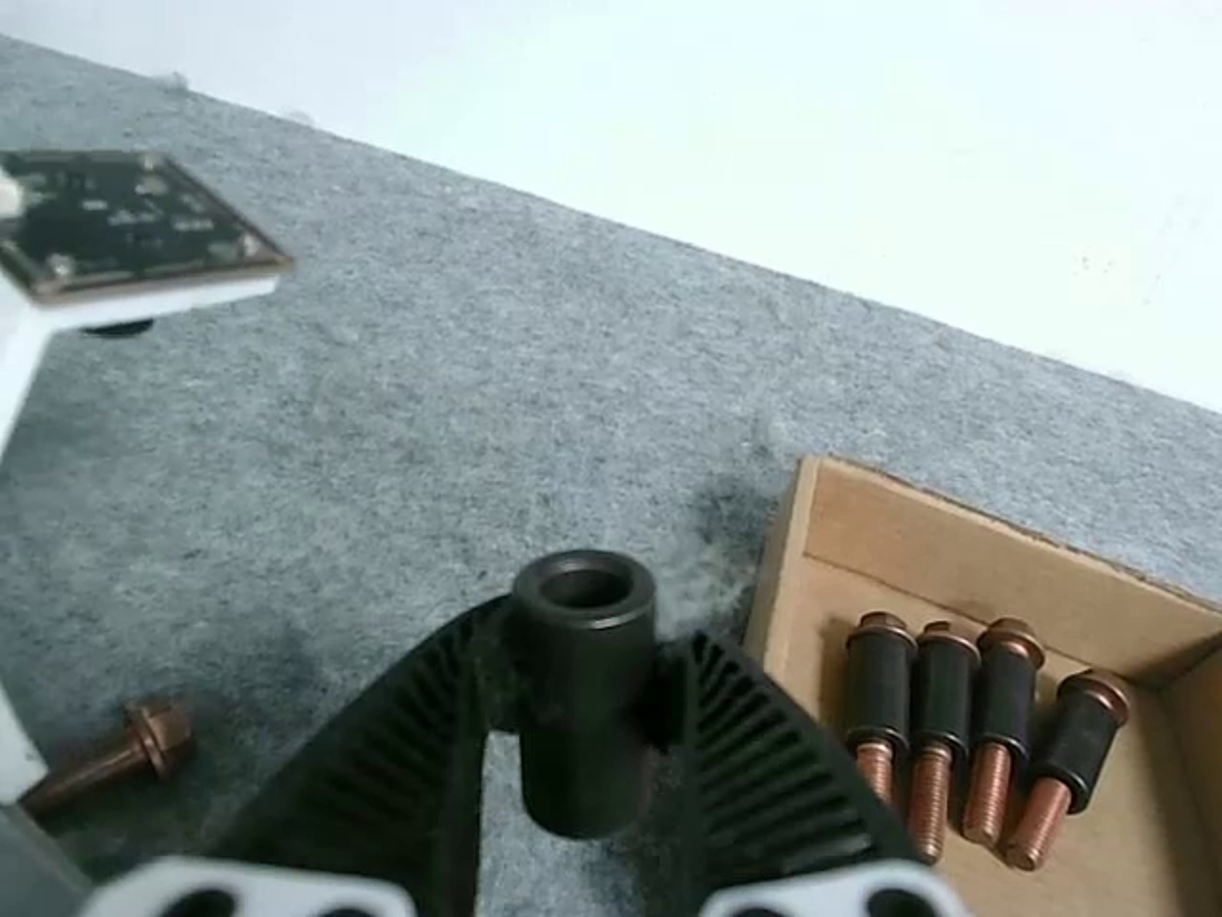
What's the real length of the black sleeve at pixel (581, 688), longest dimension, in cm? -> about 4.1 cm
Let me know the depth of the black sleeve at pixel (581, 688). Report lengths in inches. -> about 4.5 in
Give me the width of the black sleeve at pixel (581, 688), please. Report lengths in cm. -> about 2.1 cm
